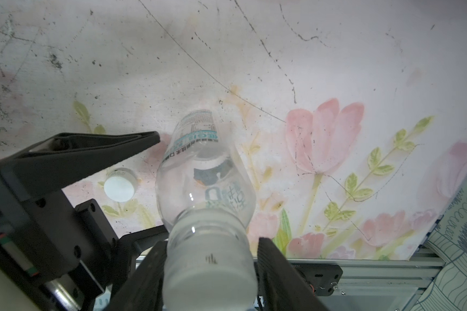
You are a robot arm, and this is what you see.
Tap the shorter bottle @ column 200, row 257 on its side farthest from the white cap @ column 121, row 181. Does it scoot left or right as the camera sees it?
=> left
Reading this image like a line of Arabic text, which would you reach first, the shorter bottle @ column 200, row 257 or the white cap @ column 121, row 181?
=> the shorter bottle
